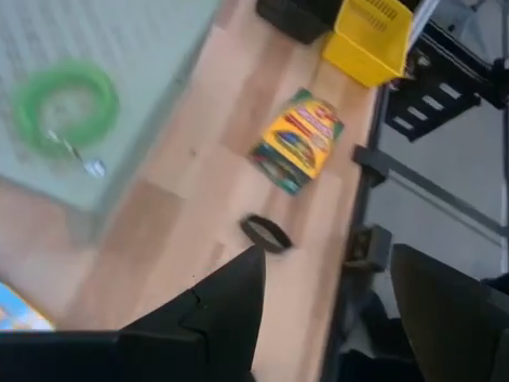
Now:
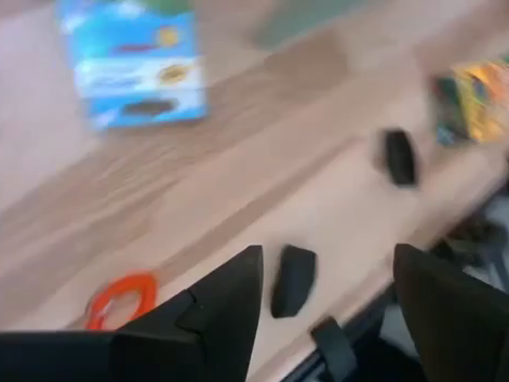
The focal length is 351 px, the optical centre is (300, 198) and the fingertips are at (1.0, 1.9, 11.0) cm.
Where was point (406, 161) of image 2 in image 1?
[271, 234]
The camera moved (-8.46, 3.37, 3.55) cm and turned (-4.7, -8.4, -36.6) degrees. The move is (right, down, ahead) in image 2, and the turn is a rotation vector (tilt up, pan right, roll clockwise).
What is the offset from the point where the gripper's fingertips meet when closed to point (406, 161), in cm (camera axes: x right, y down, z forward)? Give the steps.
Match in image 1: (271, 234)
Lens distortion: small
Without the rotation = (271, 234) rotated by (4.7, 8.4, 36.6) degrees = (312, 199)
Shift in x = 312 − 406 = -94 px
Pixels from centre = 312 − 300 = 12 px
Depth = (focal length × move right − pixels from centre × move ahead) / shift = (351 × (-8.46) − 12 × 3.55) / (-94) = (-2969.46 − 42.6) / (-94) = -3012.06 / (-94) = 32.0 cm
Right of the camera = (x − centre x) × depth / focal length = (406 − 300) × 32.0 / 351 = 9.7 cm
Down from the camera = (y − centre y) × depth / focal length = (161 − 198) × 32.0 / 351 = -3.4 cm
Offset = (right, down, depth) − fingertips = (9.7, -3.4, 32.0) − (1.0, 1.9, 11.0) = (8.7, -5.3, 21.0) cm
Is that point where the fingertips would close? no
